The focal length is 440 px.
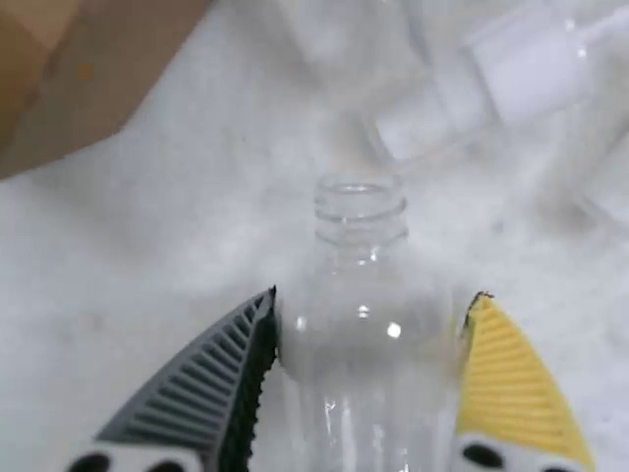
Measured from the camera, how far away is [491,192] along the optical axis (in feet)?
0.387

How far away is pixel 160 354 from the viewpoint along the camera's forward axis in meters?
0.139

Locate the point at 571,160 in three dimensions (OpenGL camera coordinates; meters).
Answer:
(0.066, 0.019, -0.114)

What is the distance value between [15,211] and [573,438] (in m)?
0.144

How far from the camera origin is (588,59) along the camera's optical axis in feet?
0.349

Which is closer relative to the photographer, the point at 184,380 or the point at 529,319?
the point at 184,380

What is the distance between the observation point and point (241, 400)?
0.094 metres

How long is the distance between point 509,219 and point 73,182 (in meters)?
0.119

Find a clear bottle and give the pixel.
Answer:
(363,335)

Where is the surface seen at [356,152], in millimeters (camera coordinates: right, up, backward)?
(11, 22, -116)

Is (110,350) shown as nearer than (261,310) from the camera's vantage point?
No

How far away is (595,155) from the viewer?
4.47 inches

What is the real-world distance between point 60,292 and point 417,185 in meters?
0.108

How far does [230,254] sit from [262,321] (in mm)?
25

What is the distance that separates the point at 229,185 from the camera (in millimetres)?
120

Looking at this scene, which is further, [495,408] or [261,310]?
[261,310]

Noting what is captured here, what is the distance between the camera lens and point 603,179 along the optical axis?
11.5cm

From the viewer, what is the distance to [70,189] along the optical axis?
4.80 inches
